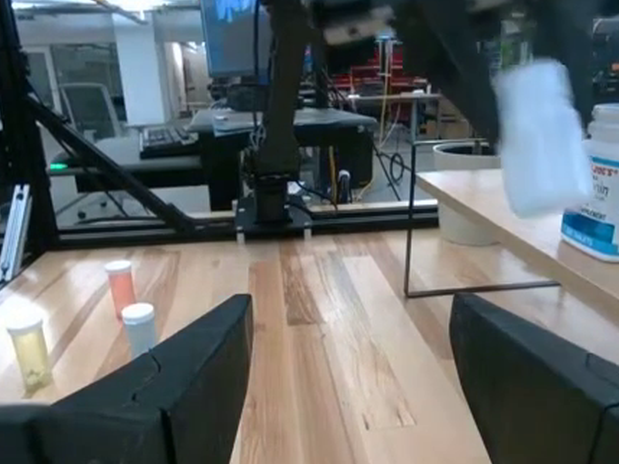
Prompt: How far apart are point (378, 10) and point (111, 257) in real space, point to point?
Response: 61.2 cm

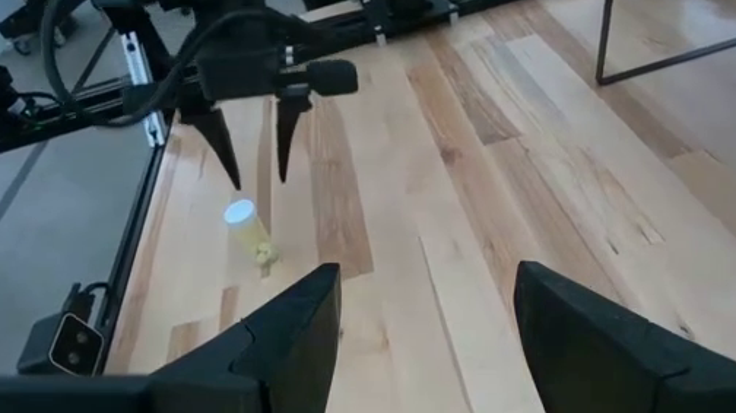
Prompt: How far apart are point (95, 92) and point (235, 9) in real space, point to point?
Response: 53.1 cm

